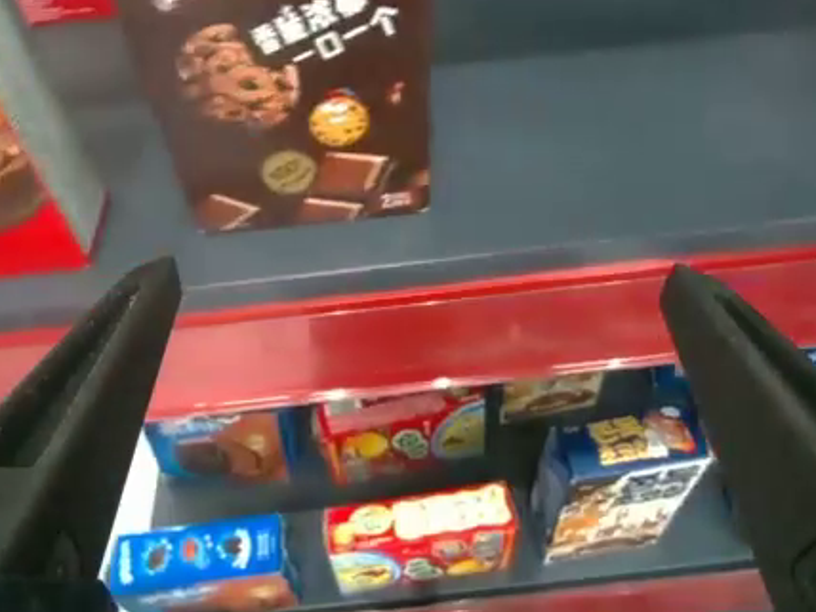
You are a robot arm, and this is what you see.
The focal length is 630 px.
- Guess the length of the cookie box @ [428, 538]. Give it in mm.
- I'd say 124 millimetres.
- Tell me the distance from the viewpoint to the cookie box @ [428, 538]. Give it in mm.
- About 410 millimetres from the camera.
